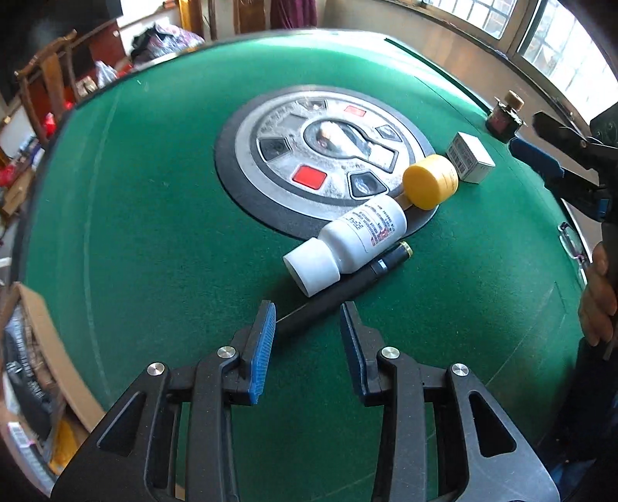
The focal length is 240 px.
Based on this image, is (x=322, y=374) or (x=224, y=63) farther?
(x=224, y=63)

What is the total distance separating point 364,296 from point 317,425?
86mm

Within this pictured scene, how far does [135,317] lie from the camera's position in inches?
5.02

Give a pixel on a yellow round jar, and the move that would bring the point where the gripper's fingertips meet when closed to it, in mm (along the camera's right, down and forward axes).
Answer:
(428, 182), offset (94, -89, 30)

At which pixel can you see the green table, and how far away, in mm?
(134,231), 152 mm

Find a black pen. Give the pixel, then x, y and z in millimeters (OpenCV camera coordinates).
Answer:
[340,293], at (20, 24, 138)

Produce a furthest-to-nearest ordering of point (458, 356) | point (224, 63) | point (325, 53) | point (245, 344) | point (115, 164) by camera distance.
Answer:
point (325, 53) > point (224, 63) > point (115, 164) > point (458, 356) > point (245, 344)

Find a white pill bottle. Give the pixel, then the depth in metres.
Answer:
[347, 243], 0.129 metres

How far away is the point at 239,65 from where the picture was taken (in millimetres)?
271

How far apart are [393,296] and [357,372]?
0.270ft

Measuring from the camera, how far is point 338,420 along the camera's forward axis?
0.12 metres

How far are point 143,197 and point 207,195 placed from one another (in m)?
0.06

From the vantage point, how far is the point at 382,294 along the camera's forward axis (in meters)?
0.15

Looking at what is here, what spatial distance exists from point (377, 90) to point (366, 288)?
27.4 cm

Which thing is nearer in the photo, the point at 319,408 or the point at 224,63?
the point at 319,408

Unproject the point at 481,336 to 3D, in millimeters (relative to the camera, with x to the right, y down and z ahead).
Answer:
(136, 65, 140)

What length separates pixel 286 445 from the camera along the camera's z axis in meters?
0.11

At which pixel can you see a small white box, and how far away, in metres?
(469,156), 0.189 metres

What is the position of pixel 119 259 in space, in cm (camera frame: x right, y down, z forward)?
(-14.3, 0.5, 14.2)

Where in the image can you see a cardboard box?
(41, 348)

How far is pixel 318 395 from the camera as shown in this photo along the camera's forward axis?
0.397ft

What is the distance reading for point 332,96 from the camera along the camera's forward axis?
0.778ft

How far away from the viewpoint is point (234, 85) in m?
0.24
